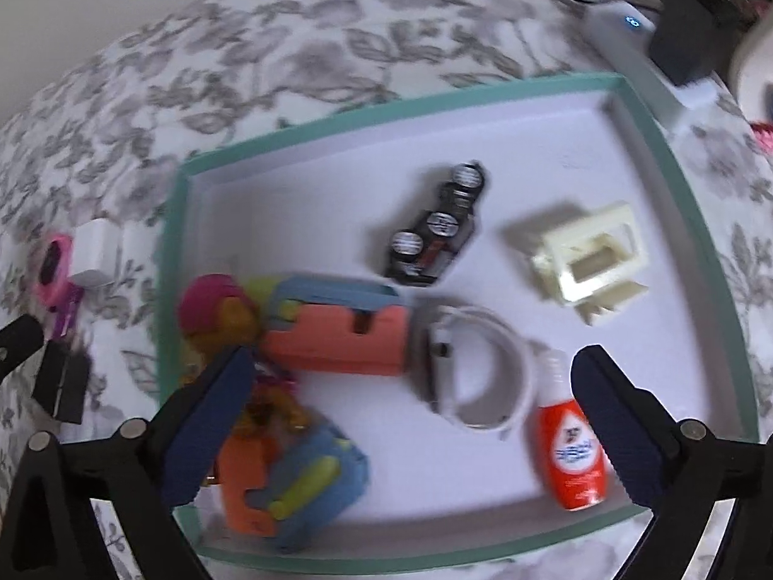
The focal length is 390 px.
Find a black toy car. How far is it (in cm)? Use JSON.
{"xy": [421, 251], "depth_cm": 17.0}
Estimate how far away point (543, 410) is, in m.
0.15
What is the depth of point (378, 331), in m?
0.17
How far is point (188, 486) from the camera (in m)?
0.06
